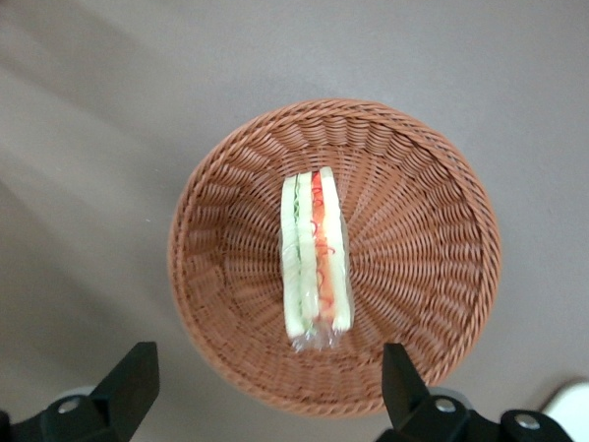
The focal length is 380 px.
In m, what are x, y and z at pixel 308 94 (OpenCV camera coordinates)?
(0.013, -0.121, 0.365)

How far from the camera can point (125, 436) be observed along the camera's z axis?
0.120 metres

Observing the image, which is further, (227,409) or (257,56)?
(227,409)

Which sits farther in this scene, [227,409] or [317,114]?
[227,409]

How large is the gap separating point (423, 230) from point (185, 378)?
30.2 cm

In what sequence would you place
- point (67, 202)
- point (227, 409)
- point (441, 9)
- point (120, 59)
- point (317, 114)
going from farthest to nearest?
point (227, 409), point (67, 202), point (120, 59), point (441, 9), point (317, 114)

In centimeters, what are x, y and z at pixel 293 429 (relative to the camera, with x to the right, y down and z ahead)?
(-0.1, 23.6, 42.6)

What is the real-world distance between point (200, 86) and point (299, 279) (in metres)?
0.215

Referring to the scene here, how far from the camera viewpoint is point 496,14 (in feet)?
1.125

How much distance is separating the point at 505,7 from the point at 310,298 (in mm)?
314

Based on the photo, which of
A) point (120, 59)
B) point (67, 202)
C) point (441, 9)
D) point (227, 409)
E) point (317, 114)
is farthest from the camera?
point (227, 409)

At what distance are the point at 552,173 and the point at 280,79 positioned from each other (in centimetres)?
27.7

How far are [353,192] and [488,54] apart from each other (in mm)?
177

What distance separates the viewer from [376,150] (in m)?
0.349

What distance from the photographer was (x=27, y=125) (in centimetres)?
38.7

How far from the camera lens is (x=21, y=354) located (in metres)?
0.431

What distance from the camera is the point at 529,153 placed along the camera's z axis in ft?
1.184

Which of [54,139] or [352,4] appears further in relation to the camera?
[54,139]

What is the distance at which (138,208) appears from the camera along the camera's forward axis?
0.394m

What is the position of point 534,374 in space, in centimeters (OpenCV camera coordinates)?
(25.6, 16.4, 39.7)

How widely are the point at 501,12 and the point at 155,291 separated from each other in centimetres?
43.3

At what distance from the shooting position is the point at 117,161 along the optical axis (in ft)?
1.272

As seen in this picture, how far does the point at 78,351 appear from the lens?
1.398ft
